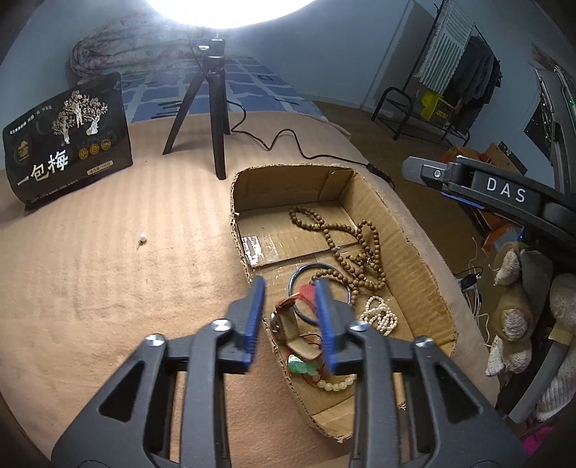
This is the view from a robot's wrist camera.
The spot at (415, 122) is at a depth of 1947 mm.
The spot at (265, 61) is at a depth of 1268 mm.
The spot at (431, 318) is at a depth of 194 mm.
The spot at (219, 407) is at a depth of 44 mm.
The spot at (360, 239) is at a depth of 274 mm.
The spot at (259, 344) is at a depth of 183 mm.
